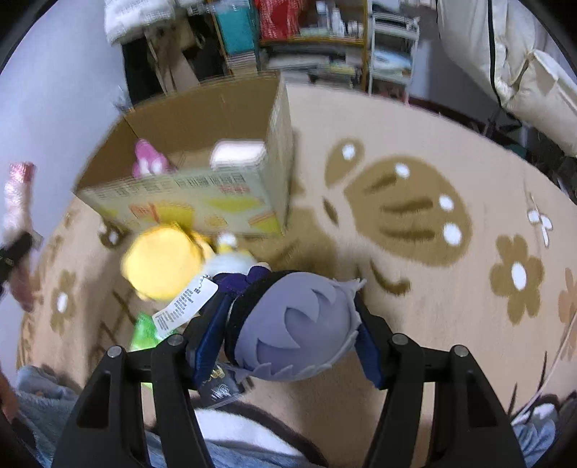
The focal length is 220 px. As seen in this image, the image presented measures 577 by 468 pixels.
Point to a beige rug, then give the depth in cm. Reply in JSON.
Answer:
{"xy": [415, 216], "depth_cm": 22.0}

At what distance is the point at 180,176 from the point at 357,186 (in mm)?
190

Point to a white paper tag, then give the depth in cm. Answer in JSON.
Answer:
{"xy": [186, 306], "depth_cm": 12.8}

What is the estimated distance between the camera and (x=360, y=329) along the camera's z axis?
0.275ft

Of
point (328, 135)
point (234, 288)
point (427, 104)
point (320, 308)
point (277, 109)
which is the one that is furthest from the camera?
point (427, 104)

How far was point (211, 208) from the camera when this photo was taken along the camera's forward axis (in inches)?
7.43

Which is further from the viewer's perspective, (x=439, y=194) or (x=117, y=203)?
(x=439, y=194)

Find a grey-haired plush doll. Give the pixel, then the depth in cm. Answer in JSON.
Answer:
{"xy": [296, 320], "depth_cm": 7.8}

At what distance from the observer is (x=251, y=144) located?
180 millimetres

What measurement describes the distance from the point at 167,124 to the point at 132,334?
0.278 meters

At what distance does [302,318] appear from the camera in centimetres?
7.9

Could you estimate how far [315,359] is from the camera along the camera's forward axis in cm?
7.4

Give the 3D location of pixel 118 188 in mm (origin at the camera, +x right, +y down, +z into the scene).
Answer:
(-155, -46, 157)

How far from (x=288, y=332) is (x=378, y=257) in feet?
0.520

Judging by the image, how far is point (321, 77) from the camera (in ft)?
2.790

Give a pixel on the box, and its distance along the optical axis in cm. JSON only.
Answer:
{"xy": [224, 119], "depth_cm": 24.8}

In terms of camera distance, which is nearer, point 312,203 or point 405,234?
point 405,234

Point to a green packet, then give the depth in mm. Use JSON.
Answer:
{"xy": [144, 329], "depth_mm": 174}

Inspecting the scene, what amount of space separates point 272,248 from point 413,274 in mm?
146

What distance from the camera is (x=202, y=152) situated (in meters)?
0.299

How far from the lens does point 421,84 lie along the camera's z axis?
844 mm

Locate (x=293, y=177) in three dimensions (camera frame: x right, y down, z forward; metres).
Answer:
(0.007, -0.075, 0.264)
